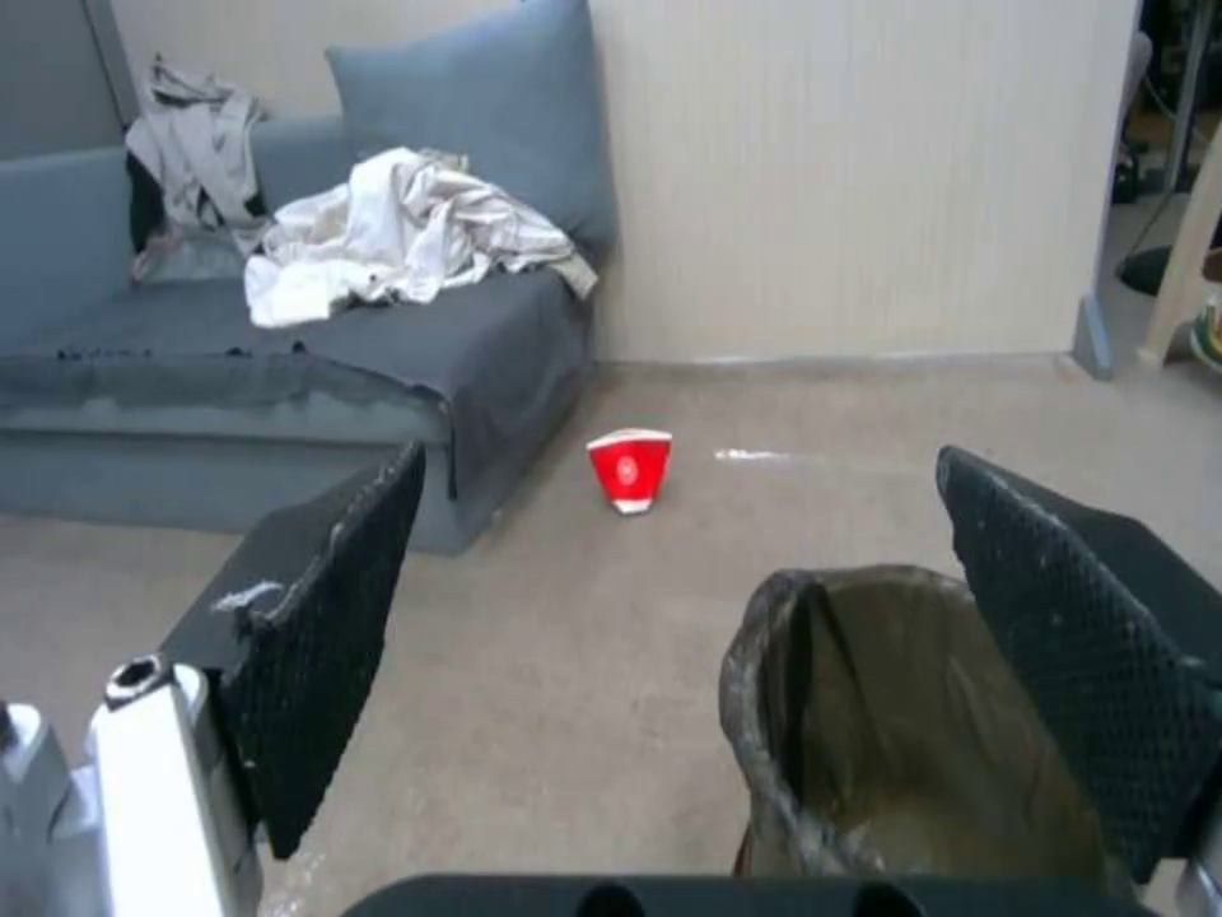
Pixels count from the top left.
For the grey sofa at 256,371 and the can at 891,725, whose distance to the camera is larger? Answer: The grey sofa
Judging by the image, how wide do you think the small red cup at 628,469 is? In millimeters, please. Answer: 130 millimeters
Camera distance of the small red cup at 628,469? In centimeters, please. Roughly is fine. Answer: 111 centimeters
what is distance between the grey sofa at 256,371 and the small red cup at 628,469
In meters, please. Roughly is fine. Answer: 0.64 meters
